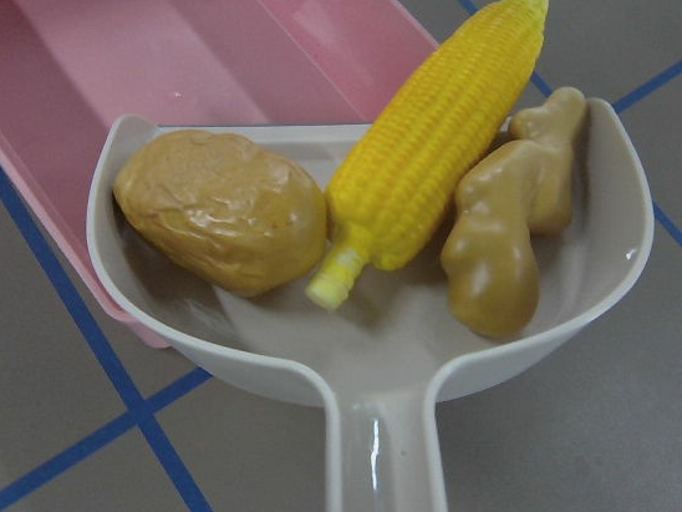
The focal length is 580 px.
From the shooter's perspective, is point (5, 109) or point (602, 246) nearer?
point (602, 246)

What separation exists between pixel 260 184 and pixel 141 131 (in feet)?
0.221

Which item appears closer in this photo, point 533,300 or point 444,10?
point 533,300

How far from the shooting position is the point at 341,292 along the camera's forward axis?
0.198 metres

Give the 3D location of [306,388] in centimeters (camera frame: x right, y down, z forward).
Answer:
(-0.9, 3.4, 15.1)

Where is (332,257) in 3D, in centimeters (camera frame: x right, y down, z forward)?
(-0.3, 0.0, 20.4)

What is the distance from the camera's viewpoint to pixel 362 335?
0.202 metres

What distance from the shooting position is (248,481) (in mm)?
331

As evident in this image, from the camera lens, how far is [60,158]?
385mm

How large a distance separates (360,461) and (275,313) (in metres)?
0.072

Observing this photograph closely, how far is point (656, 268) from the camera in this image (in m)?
0.441

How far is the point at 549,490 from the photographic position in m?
0.361

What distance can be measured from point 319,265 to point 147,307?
61 mm

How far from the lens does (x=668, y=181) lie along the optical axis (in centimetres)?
47.7

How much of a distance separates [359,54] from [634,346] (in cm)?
28.5

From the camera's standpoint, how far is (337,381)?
188 mm

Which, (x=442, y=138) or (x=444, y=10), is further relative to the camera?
(x=444, y=10)

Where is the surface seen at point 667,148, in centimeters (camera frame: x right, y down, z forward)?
(27.8, -9.1, 49.2)

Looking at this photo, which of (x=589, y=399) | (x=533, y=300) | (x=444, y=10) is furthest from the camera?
(x=444, y=10)

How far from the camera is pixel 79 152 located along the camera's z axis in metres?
0.389

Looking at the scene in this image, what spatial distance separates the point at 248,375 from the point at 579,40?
490 mm

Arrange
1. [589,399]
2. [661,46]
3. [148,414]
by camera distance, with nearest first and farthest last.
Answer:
[148,414] → [589,399] → [661,46]

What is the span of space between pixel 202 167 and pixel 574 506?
313mm
